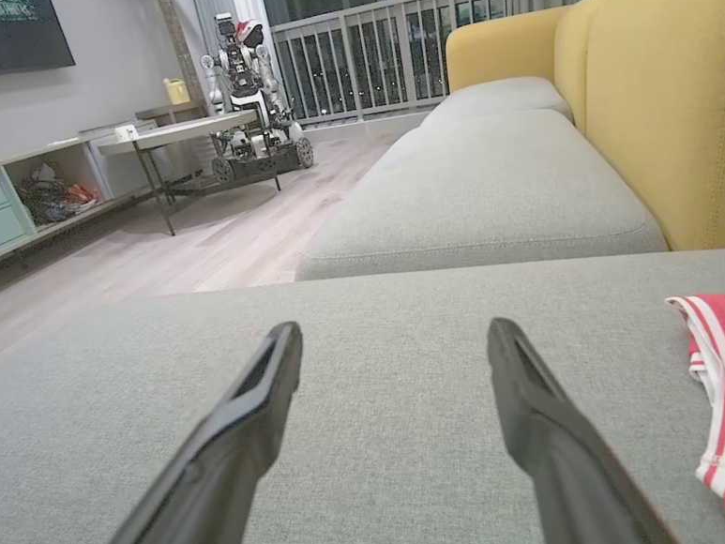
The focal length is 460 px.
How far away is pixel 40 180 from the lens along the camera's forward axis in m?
2.53

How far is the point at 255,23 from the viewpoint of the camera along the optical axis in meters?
3.47

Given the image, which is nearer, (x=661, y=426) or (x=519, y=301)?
(x=661, y=426)

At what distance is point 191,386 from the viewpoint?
0.38m

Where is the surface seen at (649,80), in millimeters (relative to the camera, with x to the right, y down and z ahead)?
(463, -310, 729)

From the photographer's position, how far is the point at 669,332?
0.31m

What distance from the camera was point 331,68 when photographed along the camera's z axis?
164.93 inches

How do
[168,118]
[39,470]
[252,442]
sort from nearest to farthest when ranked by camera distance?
[252,442] → [39,470] → [168,118]

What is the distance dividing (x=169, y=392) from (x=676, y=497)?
35.6 centimetres

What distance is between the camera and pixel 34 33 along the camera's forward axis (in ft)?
8.39

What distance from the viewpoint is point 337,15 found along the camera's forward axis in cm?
397.5

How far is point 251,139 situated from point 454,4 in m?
1.97

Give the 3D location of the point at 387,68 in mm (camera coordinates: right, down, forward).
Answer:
(220, -1745, 4051)

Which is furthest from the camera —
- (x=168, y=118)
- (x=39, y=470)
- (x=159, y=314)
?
(x=168, y=118)

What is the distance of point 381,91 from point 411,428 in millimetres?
4220

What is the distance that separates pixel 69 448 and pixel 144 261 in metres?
1.88

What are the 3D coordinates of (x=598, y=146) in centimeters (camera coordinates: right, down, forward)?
(61.2, -32.5, 117.8)

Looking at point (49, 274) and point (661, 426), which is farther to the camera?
point (49, 274)

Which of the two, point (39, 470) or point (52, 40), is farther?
point (52, 40)

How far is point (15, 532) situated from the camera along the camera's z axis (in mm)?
288

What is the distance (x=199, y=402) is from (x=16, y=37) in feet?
9.78

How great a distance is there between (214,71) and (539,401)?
3378 mm

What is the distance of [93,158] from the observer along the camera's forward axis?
257.1cm
